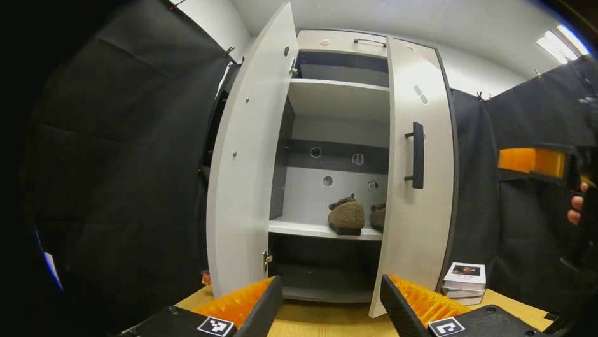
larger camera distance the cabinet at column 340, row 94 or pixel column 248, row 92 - the cabinet at column 340, row 94
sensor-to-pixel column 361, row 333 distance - 33.3 centimetres
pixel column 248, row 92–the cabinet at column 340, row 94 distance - 35.8 centimetres
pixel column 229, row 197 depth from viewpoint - 27.1 centimetres
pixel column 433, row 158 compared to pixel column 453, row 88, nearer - pixel column 433, row 158
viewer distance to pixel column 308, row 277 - 52.6 centimetres
